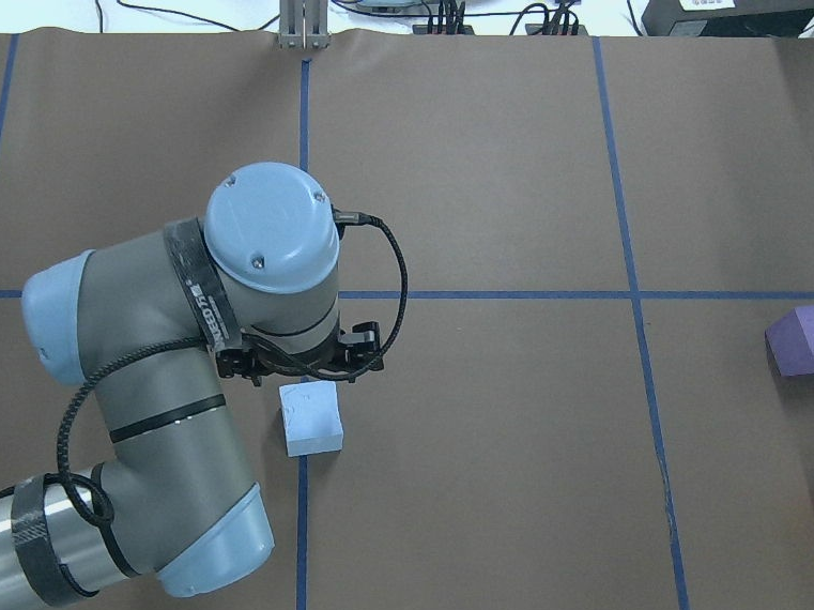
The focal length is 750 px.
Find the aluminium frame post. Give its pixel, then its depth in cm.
(303, 25), 99.1 cm
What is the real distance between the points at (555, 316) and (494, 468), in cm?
20.7
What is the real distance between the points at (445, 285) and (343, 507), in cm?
29.8
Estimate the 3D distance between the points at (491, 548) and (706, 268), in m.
0.45
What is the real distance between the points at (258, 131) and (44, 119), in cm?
28.0
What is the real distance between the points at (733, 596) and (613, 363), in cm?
27.7
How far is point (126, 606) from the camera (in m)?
0.77
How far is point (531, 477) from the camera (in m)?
0.82
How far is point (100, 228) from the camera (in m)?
0.93
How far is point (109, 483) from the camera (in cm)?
44.9
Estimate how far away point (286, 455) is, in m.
0.83
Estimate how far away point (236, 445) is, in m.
0.47
